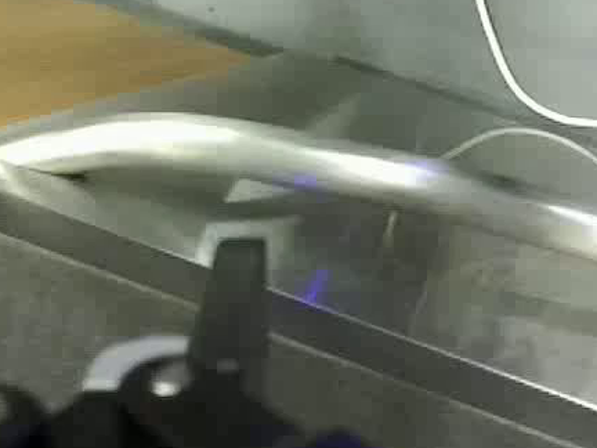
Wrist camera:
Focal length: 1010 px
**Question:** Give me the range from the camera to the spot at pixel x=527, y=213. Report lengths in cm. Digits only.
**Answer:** 39.6

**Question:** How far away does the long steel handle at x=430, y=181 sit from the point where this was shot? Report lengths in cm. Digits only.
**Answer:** 40.1

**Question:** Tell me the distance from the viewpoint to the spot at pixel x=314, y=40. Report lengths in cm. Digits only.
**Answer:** 131.5

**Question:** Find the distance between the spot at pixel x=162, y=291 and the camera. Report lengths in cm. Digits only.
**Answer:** 34.2

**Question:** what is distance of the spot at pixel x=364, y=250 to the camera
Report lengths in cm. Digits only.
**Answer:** 41.6

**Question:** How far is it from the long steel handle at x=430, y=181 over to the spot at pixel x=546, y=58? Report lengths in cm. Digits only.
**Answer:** 92.1

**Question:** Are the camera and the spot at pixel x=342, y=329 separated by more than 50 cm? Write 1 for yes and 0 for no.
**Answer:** 0

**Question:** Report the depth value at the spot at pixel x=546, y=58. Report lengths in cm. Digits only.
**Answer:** 126.2

